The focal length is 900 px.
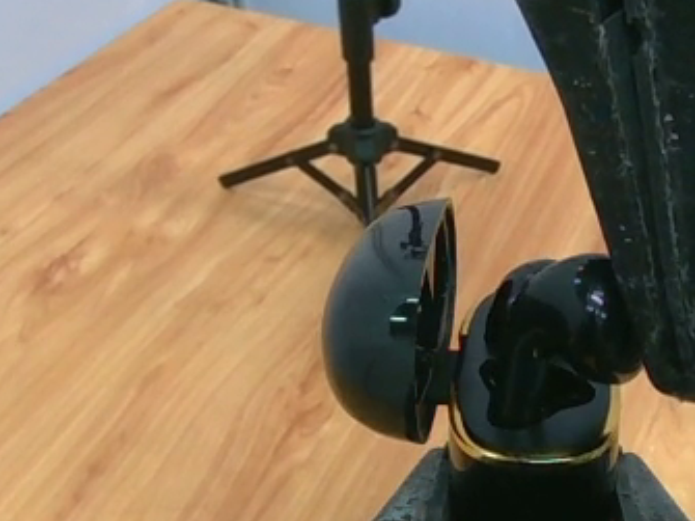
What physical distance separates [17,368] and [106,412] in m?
0.063

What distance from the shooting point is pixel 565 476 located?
4.04 inches

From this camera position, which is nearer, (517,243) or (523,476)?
(523,476)

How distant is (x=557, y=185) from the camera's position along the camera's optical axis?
63.0 centimetres

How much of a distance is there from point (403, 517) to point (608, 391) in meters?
0.031

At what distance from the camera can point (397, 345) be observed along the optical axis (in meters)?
0.109

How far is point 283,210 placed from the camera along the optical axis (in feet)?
2.052

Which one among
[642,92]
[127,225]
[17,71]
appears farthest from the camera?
[17,71]

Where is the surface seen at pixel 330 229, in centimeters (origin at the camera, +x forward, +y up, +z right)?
(60.6, 1.9, -0.8)

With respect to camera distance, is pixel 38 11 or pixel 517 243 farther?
pixel 38 11

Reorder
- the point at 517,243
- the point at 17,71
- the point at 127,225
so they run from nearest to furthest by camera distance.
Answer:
the point at 517,243
the point at 127,225
the point at 17,71

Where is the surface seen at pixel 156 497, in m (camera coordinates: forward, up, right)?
(0.448, -0.114, -0.089)

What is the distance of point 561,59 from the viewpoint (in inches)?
3.53

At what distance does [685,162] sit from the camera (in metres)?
0.084

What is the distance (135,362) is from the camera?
522 millimetres

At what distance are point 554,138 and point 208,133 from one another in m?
0.255

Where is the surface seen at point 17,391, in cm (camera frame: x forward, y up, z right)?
(51.2, -7.1, -16.9)

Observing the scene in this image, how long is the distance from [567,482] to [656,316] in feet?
0.077

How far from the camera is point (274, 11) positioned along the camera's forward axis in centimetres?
92.5

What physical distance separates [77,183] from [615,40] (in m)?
0.609

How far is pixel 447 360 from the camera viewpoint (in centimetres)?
11.4
